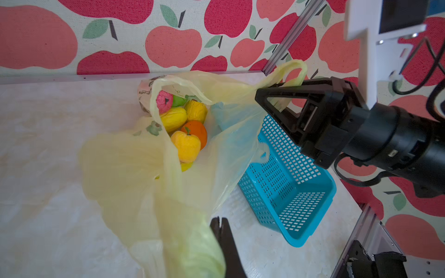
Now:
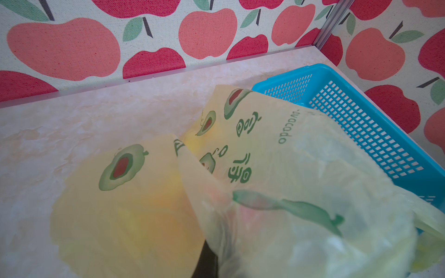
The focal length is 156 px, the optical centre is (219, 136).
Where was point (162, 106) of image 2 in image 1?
[122, 110]
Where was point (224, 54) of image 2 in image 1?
[188, 66]
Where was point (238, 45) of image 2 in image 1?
[202, 61]
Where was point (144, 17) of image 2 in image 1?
[110, 20]
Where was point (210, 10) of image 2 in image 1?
[178, 27]
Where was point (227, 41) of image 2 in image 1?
[192, 56]
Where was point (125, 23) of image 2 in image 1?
[88, 22]
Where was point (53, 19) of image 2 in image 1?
out of view
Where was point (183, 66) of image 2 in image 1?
[147, 71]
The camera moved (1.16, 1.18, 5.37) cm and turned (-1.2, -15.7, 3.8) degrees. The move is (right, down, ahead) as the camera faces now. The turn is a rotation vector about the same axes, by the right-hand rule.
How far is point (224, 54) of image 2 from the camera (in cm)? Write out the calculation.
Same point in image 1: (188, 66)
Lens distortion: small, but non-square pixels can throw off triangulation
Depth ≈ 54.2 cm
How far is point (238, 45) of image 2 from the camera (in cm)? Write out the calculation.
Same point in image 1: (202, 61)
Lens distortion: small, but non-square pixels can throw off triangulation
Depth ≈ 54.2 cm
